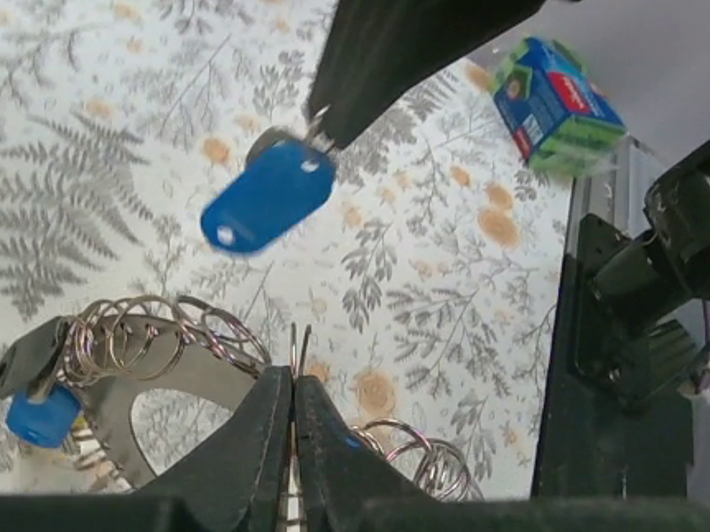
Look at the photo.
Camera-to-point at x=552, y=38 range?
72.0 centimetres
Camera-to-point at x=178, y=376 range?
16.8 centimetres
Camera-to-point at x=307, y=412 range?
11.2 centimetres
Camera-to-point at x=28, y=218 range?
34.2 centimetres
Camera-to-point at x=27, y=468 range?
26.7 centimetres
